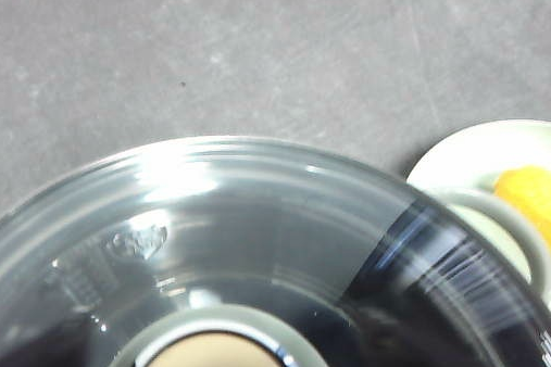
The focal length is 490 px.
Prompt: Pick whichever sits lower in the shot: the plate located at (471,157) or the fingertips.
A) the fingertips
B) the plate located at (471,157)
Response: A) the fingertips

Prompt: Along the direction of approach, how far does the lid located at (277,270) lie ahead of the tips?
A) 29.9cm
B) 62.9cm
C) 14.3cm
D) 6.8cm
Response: D) 6.8cm

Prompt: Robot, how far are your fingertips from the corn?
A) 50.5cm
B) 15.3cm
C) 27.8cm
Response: C) 27.8cm

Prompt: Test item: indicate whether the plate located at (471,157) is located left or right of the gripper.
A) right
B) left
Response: A) right

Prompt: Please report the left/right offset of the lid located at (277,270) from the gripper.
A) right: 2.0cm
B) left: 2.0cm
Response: A) right: 2.0cm

